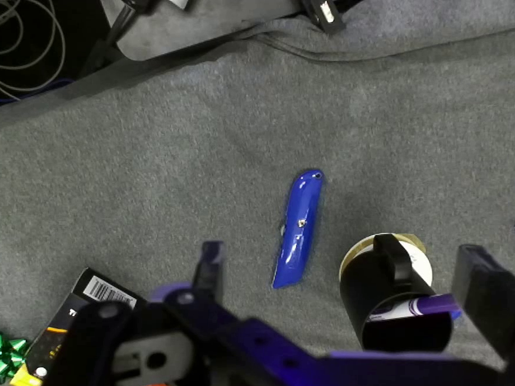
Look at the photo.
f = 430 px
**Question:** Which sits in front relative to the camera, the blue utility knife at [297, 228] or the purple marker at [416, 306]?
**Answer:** the purple marker

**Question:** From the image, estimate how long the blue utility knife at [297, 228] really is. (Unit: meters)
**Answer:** 0.133 m

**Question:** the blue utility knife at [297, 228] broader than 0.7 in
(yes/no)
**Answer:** yes

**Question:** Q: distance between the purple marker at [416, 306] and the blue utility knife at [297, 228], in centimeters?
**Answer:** 14.6 cm

